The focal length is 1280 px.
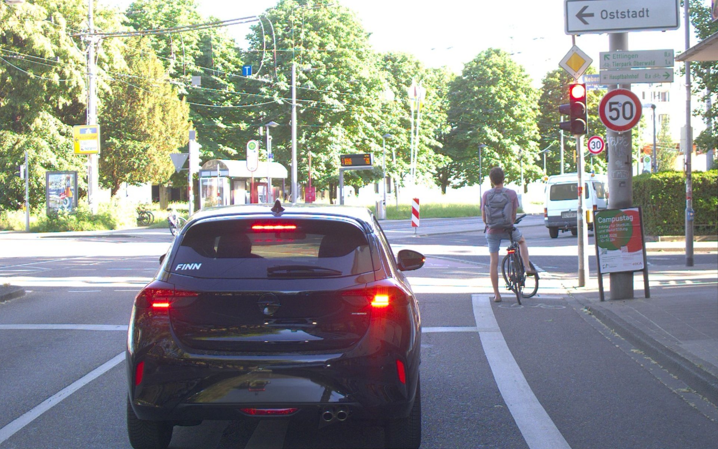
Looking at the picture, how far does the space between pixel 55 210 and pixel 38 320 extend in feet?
157

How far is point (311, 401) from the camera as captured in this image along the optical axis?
22.6 ft

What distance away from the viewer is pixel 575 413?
29.5 feet

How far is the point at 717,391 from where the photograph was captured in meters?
9.46

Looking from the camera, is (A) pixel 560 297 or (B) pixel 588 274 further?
(B) pixel 588 274

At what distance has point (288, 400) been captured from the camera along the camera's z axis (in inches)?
271

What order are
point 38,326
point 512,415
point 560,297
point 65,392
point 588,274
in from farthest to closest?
point 588,274 → point 560,297 → point 38,326 → point 65,392 → point 512,415

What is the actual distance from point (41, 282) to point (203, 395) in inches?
598

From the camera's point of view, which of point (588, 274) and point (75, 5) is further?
point (75, 5)

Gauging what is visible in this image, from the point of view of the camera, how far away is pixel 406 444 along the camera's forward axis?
23.6 ft

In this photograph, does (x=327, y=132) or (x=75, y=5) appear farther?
(x=327, y=132)

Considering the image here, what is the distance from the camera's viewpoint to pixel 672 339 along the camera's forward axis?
40.4ft

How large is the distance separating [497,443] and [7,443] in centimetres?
300

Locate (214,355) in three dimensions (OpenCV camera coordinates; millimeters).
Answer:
(-776, 697, 6875)

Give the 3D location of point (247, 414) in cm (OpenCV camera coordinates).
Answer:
(-60, 101, 688)

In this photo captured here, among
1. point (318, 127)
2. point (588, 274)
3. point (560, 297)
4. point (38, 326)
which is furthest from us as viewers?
point (318, 127)

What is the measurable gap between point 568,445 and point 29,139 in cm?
5480

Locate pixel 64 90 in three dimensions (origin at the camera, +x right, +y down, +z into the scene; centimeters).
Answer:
(-1380, -624, 6000)

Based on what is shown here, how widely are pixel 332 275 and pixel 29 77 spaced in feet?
177

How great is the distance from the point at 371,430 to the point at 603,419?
86.5 inches

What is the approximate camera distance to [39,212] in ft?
196

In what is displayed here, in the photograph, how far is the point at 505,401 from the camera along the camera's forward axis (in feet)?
31.0

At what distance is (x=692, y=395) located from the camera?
385 inches
